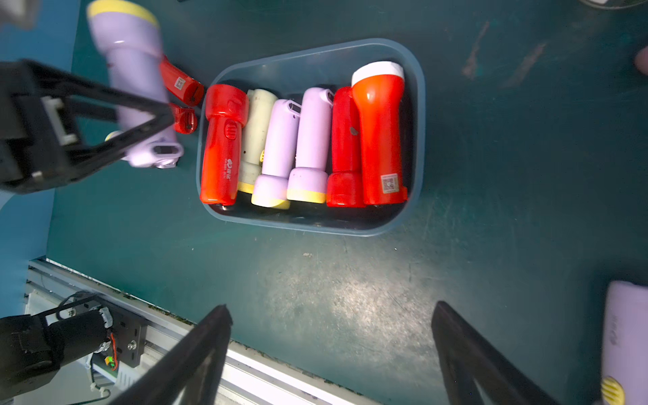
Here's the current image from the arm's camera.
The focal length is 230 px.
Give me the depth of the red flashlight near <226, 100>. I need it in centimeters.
Around 24.6 cm

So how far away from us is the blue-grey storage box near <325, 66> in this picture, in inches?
Around 9.2 in

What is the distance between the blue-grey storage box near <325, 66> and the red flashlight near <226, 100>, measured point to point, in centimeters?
Around 11.1 cm

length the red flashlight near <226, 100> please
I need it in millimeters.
Around 122 mm

